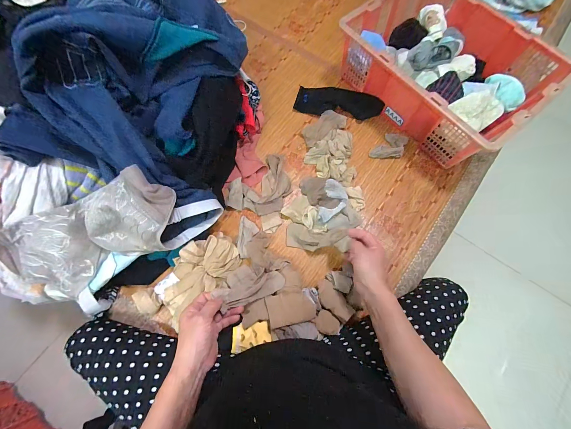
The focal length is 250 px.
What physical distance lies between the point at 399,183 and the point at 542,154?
1.069 metres

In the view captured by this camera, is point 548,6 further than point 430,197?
Yes

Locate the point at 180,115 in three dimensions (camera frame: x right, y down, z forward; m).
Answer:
(-0.210, -0.199, 0.499)

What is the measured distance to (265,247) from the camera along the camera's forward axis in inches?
23.53

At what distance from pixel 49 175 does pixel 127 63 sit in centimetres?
24.8

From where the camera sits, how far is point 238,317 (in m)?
0.469

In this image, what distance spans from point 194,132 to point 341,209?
0.373 meters

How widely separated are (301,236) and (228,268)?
186 millimetres

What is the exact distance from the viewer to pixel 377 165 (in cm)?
66.1

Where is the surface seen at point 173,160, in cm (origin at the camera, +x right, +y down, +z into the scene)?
(-22.2, -10.6, 49.3)

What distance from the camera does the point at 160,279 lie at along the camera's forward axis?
0.579 m

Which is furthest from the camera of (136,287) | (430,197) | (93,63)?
(430,197)

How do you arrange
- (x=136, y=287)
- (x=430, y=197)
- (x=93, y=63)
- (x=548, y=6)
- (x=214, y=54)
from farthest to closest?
(x=548, y=6) > (x=430, y=197) > (x=136, y=287) > (x=214, y=54) > (x=93, y=63)

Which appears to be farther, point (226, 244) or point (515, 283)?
point (515, 283)

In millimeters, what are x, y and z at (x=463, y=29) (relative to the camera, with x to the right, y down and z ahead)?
(484, -502, 677)

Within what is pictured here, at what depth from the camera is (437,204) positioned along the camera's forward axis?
2.072 feet

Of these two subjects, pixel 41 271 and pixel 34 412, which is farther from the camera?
pixel 34 412

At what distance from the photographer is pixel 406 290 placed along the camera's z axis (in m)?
0.588

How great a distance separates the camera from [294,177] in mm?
657

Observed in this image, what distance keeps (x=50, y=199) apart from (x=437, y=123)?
0.824m

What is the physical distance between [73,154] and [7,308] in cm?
100.2

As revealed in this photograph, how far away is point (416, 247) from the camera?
23.81 inches

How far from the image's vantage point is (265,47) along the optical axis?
2.561 feet
